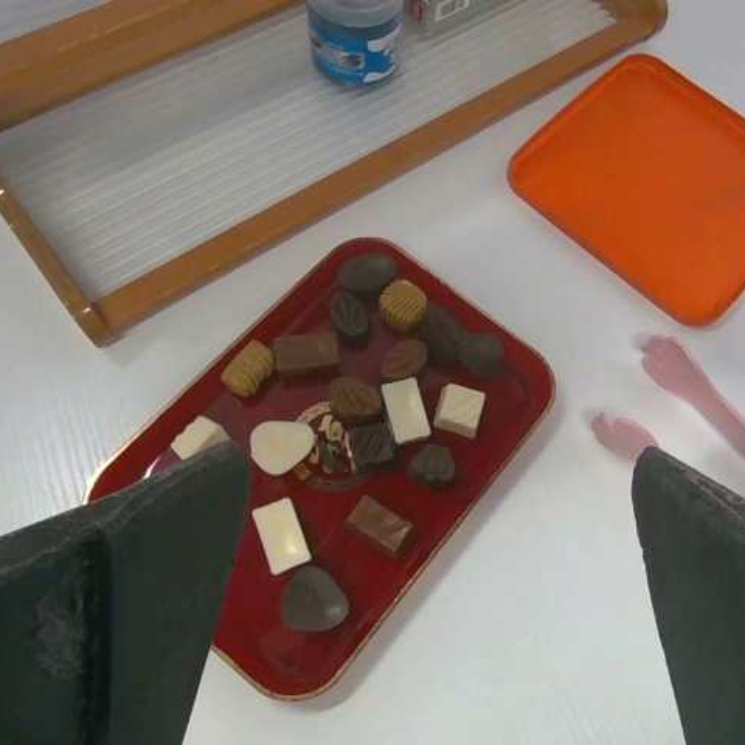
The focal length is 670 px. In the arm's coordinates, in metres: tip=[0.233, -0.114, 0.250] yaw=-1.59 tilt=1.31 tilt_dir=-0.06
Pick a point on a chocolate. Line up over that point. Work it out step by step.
Chocolate: pixel (382, 528)
Spot straight below the gripper: (392, 583)
Error right in the image ≈ -0.008 m
Error up in the image ≈ 0.027 m
Image right, in the arm's axes = (cos(yaw), sin(yaw)) = (cos(-1.59), sin(-1.59)) = (-0.019, -1.000)
Image up, in the arm's axes = (-sin(yaw), cos(yaw)) = (1.000, -0.019)
Move = error right × image right + error up × image up = -0.008 × (-0.019, -1.000) + 0.027 × (1.000, -0.019) = (0.027, 0.007) m
Goal = tip + move = (0.233, -0.114) + (0.027, 0.007) = (0.260, -0.107) m
Distance to move = √(0.027² + 0.007²) = 0.028 m
Lined up before moving (within 0.02 m)? 0.028 ≥ 0.02, so no
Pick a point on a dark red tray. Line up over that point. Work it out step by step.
Dark red tray: pixel (291, 663)
Spot straight below the gripper: (392, 583)
Error right in the image ≈ -0.050 m
Error up in the image ≈ -0.041 m
Image right, in the arm's axes = (cos(yaw), sin(yaw)) = (cos(-1.59), sin(-1.59)) = (-0.019, -1.000)
Image up, in the arm's axes = (-sin(yaw), cos(yaw)) = (1.000, -0.019)
Move = error right × image right + error up × image up = -0.050 × (-0.019, -1.000) + (-0.041) × (1.000, -0.019) = (-0.040, 0.051) m
Goal = tip + move = (0.233, -0.114) + (-0.040, 0.051) = (0.193, -0.063) m
Distance to move = √((-0.040)² + 0.051²) = 0.065 m
Lined up before moving (within 0.02 m)? 0.065 ≥ 0.02, so no
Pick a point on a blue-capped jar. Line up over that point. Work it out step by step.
Blue-capped jar: pixel (368, 30)
Spot straight below the gripper: (392, 583)
Error right in the image ≈ -0.037 m
Error up in the image ≈ 0.338 m
Image right, in the arm's axes = (cos(yaw), sin(yaw)) = (cos(-1.59), sin(-1.59)) = (-0.019, -1.000)
Image up, in the arm's axes = (-sin(yaw), cos(yaw)) = (1.000, -0.019)
Move = error right × image right + error up × image up = -0.037 × (-0.019, -1.000) + 0.338 × (1.000, -0.019) = (0.339, 0.031) m
Goal = tip + move = (0.233, -0.114) + (0.339, 0.031) = (0.572, -0.083) m
Distance to move = √(0.339² + 0.031²) = 0.340 m
Lined up before moving (within 0.02 m)? 0.340 ≥ 0.02, so no
